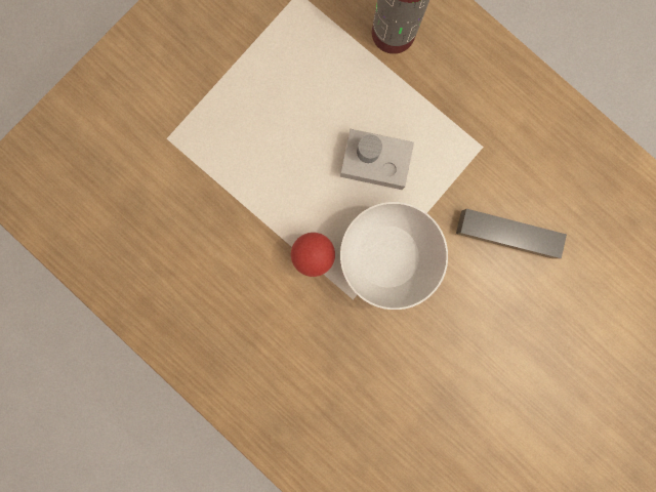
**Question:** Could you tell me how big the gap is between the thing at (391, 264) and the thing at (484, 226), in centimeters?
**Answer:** 3.0 centimeters

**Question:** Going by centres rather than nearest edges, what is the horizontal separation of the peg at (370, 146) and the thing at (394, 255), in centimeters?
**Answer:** 10.5 centimeters

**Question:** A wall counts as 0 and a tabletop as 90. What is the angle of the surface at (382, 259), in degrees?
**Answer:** 90 degrees

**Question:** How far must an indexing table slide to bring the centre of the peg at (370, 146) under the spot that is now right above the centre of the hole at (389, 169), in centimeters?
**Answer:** 2.7 centimeters

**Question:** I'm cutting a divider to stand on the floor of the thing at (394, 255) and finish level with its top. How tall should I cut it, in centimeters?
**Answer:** 3.6 centimeters

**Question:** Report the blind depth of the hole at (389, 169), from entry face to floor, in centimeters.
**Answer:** 0.3 centimeters

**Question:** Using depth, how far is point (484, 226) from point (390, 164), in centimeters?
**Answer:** 11.1 centimeters

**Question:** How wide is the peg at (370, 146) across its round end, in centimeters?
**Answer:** 2.3 centimeters

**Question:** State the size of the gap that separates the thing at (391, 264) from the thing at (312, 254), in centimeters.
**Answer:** 0.6 centimeters

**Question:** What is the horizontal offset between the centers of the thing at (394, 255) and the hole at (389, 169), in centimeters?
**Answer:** 8.5 centimeters

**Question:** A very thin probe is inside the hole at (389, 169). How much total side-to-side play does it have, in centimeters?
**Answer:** 1.4 centimeters

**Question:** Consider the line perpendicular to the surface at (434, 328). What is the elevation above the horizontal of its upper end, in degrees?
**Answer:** 90 degrees

